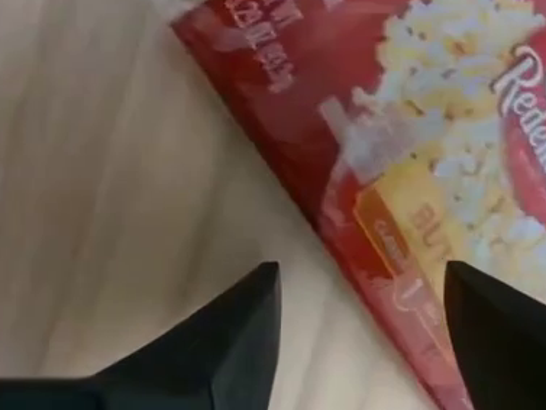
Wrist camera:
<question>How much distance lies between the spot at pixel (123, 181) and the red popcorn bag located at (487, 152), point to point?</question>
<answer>3in.</answer>
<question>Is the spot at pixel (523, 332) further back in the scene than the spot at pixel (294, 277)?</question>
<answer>No.</answer>
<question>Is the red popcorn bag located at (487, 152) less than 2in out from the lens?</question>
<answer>No.</answer>
